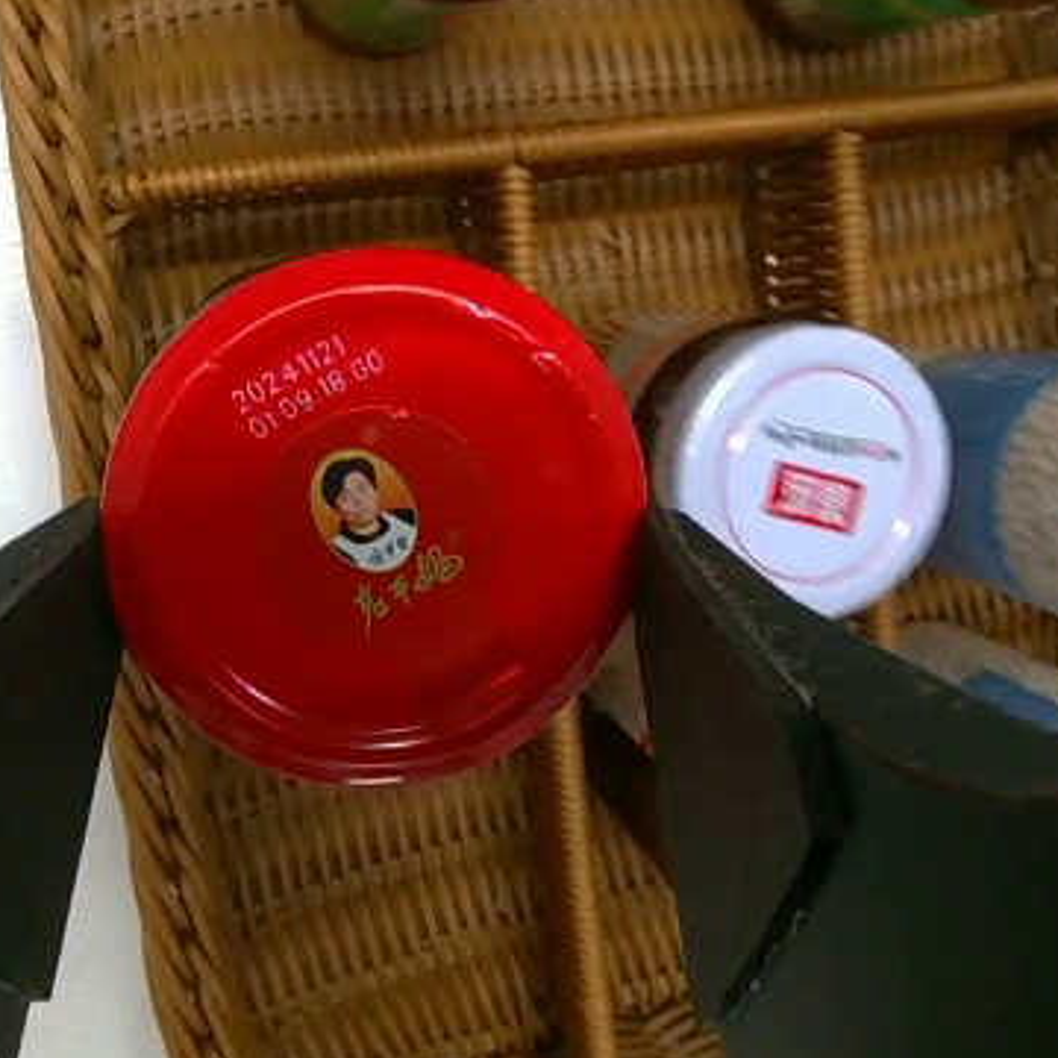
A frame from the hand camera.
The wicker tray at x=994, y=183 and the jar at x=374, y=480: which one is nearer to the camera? jar
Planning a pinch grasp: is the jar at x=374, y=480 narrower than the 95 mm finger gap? yes
